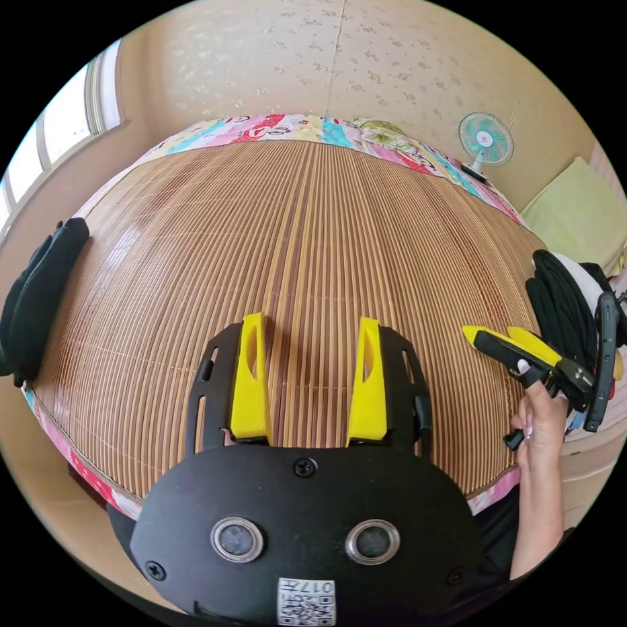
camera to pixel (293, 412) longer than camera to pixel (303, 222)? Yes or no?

No

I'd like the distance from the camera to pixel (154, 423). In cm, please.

Estimated at 11.9cm.

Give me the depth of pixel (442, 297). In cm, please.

I'd estimate 22.2cm.

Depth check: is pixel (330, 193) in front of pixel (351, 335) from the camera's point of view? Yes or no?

No

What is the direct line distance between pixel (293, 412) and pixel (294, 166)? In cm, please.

They're about 47.4cm apart.

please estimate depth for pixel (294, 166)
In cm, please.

It's roughly 36.4cm from the lens.

